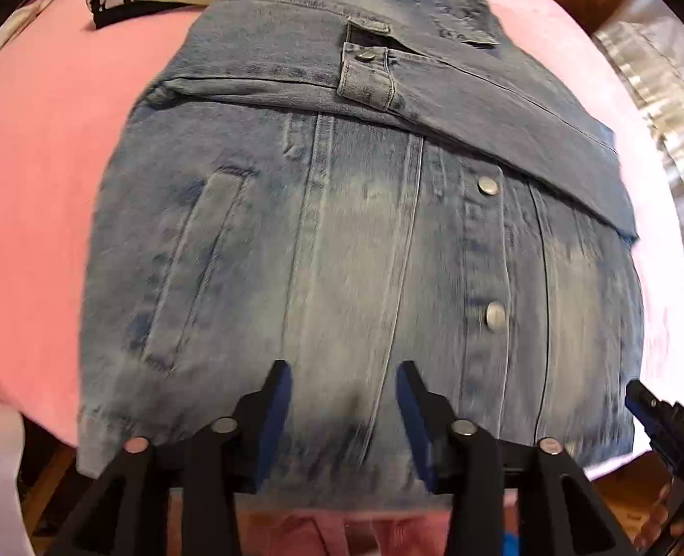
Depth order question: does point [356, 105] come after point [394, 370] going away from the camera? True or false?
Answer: true
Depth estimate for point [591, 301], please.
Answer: In this image, the depth of point [591, 301] is roughly 0.214 metres.
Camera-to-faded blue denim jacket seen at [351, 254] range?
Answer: The depth of the faded blue denim jacket seen at [351, 254] is 0.183 metres.
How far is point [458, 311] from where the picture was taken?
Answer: The z-distance from the camera to point [458, 311] is 0.187 metres.
